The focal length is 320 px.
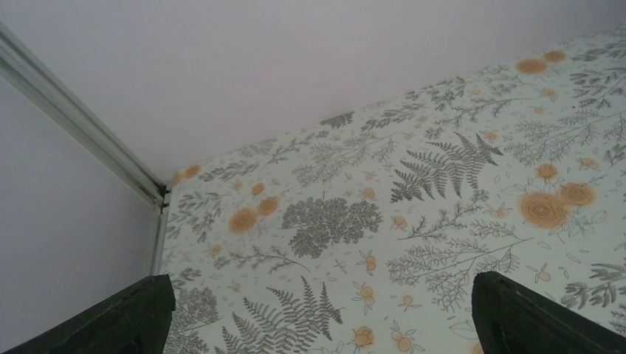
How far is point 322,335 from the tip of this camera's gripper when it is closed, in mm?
263

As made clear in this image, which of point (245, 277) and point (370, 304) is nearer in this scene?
point (370, 304)

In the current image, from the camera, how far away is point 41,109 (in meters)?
0.39

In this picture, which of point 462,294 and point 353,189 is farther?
point 353,189

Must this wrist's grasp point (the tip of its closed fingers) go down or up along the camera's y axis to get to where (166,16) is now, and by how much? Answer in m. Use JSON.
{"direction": "up", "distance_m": 0.226}

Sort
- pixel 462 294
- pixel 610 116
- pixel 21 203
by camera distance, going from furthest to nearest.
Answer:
pixel 610 116
pixel 21 203
pixel 462 294

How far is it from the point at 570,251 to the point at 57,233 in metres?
0.55

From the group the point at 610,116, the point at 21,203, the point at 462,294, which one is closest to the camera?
the point at 462,294

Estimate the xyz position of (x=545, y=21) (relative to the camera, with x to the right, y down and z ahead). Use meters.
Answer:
(0.349, -0.233, 0.477)

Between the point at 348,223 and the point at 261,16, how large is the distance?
0.924 feet

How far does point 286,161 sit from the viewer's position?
19.66 inches

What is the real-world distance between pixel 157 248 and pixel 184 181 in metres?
0.11

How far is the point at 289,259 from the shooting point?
0.39m

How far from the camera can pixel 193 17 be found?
1.268 ft

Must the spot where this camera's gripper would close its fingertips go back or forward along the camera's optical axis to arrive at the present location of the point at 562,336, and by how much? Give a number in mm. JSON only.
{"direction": "back", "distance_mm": 35}

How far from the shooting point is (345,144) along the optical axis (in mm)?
488

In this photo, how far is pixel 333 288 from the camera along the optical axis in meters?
0.35

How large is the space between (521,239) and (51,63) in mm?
586

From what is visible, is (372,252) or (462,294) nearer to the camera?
(462,294)

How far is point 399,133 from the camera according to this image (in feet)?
1.56

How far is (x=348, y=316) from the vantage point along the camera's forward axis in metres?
0.33

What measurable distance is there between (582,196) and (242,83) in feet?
1.45

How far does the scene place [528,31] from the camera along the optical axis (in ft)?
1.58

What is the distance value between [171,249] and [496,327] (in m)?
0.45

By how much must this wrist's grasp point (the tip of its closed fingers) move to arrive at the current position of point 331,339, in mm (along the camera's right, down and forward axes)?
(16, 130, 225)

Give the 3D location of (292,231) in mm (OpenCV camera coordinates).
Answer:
(-28, 71, 414)

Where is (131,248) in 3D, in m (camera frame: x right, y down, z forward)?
(-0.272, 0.108, 0.471)
